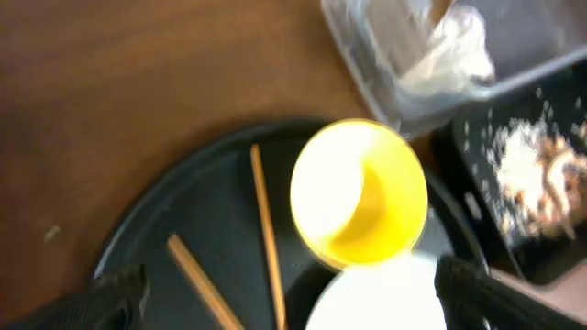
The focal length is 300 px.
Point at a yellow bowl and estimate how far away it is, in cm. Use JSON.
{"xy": [358, 193], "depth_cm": 28.9}
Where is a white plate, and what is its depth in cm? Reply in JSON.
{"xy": [378, 297], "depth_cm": 27.7}
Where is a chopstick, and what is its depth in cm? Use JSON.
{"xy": [255, 154], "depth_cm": 27.2}
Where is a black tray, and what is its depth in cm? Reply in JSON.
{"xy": [196, 204], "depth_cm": 25.7}
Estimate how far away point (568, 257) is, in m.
0.310
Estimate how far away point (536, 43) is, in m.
0.377
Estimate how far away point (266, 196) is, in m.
0.271
